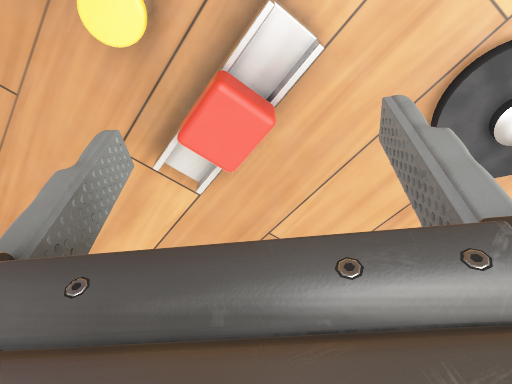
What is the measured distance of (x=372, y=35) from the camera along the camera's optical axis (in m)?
0.34

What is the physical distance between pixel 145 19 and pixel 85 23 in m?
0.05

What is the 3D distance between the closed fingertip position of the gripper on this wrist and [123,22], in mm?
198

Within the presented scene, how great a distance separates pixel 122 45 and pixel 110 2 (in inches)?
1.27

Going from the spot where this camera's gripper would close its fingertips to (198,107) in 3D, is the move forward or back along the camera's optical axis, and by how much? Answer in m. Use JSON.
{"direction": "forward", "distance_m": 0.167}

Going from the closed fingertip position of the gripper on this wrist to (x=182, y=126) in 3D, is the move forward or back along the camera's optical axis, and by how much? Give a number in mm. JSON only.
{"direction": "forward", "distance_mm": 186}

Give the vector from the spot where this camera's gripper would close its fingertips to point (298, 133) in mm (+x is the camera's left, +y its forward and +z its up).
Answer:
(-54, 263, 45)

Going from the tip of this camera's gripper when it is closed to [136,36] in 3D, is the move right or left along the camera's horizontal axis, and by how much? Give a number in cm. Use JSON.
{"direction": "left", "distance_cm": 9.5}

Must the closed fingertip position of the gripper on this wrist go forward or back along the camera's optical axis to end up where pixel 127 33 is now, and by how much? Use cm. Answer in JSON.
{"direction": "forward", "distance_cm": 13.2}

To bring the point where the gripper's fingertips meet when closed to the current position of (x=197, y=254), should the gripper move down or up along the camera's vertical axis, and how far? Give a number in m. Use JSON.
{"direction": "down", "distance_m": 0.037}

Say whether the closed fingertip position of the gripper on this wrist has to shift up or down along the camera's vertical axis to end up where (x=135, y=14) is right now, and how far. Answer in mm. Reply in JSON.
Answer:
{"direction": "up", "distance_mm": 116}

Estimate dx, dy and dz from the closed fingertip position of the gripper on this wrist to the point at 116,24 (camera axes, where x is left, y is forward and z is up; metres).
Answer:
(0.109, 0.128, 0.110)

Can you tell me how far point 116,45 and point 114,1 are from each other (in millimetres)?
34

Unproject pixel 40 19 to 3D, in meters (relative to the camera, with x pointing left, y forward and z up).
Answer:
(0.211, 0.338, 0.169)

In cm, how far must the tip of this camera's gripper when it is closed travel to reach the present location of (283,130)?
26.7

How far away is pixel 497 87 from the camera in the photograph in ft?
1.18

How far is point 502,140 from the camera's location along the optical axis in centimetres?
38.4

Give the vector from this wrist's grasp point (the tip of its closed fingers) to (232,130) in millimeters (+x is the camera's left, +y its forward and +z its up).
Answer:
(19, 177, 33)

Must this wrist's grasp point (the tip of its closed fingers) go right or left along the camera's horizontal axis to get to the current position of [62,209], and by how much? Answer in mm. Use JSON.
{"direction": "left", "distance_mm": 58}

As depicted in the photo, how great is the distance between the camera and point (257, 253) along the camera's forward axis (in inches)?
2.57
